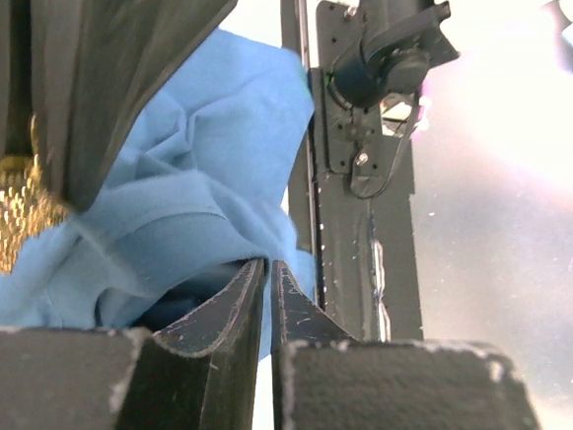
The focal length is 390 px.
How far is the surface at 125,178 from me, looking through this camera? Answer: approximately 11.4 in
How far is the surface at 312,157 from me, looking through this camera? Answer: approximately 15.9 in
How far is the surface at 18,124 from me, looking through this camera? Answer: approximately 2.7 in
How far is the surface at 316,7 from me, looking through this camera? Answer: approximately 17.0 in
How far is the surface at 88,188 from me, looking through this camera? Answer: approximately 3.1 in
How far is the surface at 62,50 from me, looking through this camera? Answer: approximately 2.5 in
